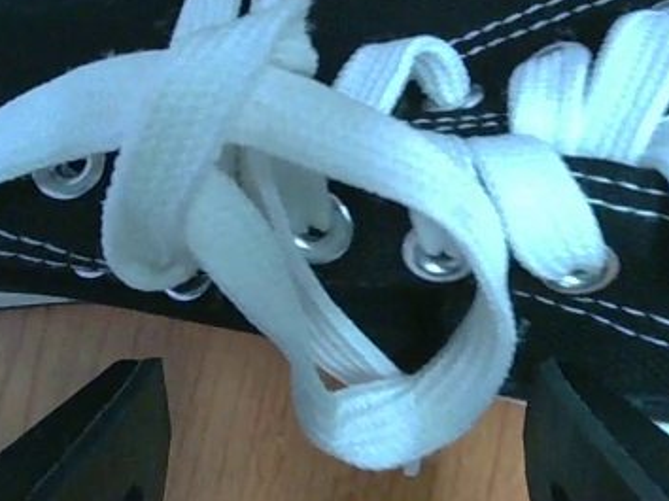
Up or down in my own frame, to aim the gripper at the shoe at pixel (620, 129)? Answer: up
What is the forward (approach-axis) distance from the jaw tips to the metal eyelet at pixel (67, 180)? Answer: 12 mm
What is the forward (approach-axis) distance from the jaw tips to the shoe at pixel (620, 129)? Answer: 10 mm
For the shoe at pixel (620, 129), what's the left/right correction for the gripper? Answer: right: 33 mm
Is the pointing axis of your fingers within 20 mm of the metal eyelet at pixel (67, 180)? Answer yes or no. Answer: no
